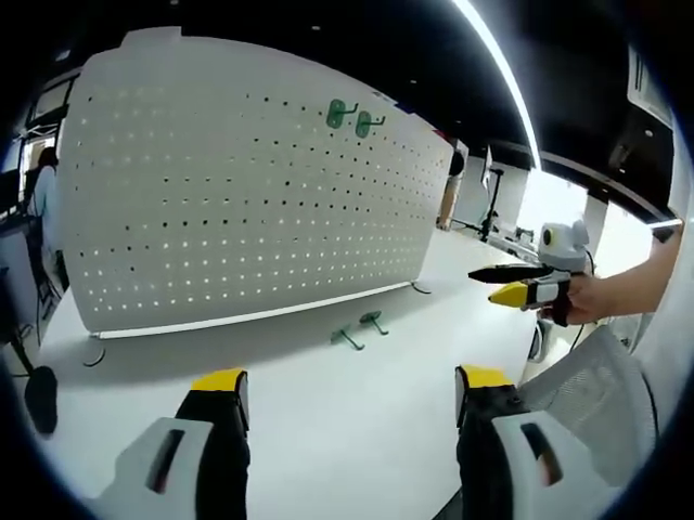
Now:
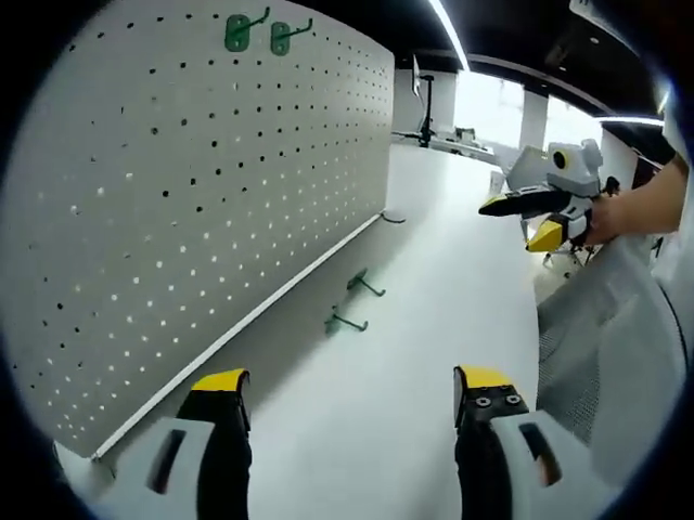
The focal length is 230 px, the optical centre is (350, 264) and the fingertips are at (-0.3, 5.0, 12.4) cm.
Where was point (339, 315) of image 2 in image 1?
[346, 333]
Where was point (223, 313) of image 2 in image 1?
[235, 302]
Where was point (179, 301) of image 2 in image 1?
[206, 275]
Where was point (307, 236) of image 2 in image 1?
[333, 275]
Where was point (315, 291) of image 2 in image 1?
[330, 314]
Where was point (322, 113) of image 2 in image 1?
[381, 187]
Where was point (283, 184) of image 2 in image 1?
[326, 229]
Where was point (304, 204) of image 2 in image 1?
[338, 249]
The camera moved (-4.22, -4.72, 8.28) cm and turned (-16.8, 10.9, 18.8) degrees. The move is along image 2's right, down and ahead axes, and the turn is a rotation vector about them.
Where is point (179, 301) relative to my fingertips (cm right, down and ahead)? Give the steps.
In image 1: (206, 275)
Lens distortion: too large to triangulate
Depth ≈ 16.7 cm
Right of the camera ≈ -15.7 cm
Down from the camera ≈ 3.4 cm
Offset = (right, down, depth) - fingertips = (-15.7, 3.4, 16.7) - (-0.3, 5.0, 12.4) = (-15.4, -1.6, 4.3) cm
Would closing now pinch that exact spot? no
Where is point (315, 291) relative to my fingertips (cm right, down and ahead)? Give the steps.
In image 1: (330, 314)
Lens distortion: small
Without the rotation = (330, 314) rotated by (16.8, -10.9, -18.8) degrees = (293, 258)
Shift in y = 258 - 291 = -33 px
Pixels from centre = 258 - 264 = -6 px
Depth = (focal length · move down - pixels from centre · move ahead) / shift = (230 · (-4.72) - (-6) · 8.28) / (-33) = (-1085.6 - (-49.68)) / (-33) = -1035.92 / (-33) = 31.4 cm
Right of the camera = (x - centre x) · depth / focal length = (315 - 350) · 31.4 / 230 = -4.8 cm
Down from the camera = (y - centre y) · depth / focal length = (291 - 264) · 31.4 / 230 = 3.7 cm
Offset = (right, down, depth) - fingertips = (-4.8, 3.7, 31.4) - (-0.3, 5.0, 12.4) = (-4.5, -1.3, 19.0) cm
Would closing now pinch that exact spot? no
